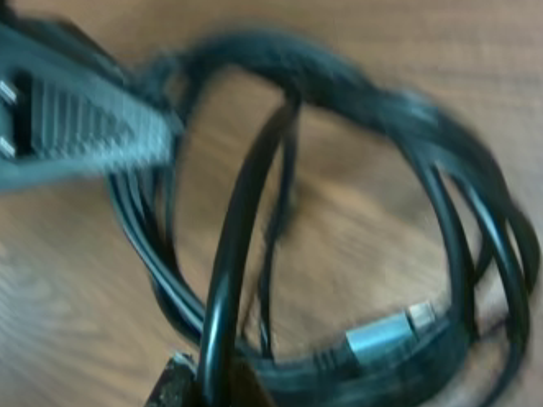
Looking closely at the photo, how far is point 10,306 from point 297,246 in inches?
10.71

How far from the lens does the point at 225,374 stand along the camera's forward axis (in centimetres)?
8.2

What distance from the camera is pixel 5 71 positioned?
0.183m

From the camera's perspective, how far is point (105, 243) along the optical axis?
389 mm

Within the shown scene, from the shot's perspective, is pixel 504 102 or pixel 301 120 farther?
pixel 301 120

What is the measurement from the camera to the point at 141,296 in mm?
362

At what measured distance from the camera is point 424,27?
29.7 cm

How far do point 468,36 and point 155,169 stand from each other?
0.606ft

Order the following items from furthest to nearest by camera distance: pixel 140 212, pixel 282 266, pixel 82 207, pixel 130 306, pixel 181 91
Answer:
1. pixel 82 207
2. pixel 130 306
3. pixel 282 266
4. pixel 140 212
5. pixel 181 91

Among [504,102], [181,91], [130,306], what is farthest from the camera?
[130,306]

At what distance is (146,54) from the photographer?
403mm

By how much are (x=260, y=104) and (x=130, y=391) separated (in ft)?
0.688

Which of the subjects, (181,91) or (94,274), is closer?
(181,91)

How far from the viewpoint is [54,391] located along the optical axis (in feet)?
1.274

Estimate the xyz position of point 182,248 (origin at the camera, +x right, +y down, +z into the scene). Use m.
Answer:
(-0.060, 0.030, 0.353)

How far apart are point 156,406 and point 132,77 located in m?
0.148

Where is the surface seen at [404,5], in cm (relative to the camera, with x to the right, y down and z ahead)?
(7.4, -11.2, 30.5)

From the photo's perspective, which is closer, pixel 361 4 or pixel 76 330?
pixel 361 4

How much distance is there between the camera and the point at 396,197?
28.8cm

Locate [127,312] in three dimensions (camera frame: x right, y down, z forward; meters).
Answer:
(-0.102, 0.076, 0.367)

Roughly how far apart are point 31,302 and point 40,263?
1.27 inches

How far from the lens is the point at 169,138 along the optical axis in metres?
0.186

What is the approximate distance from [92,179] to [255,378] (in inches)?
14.02
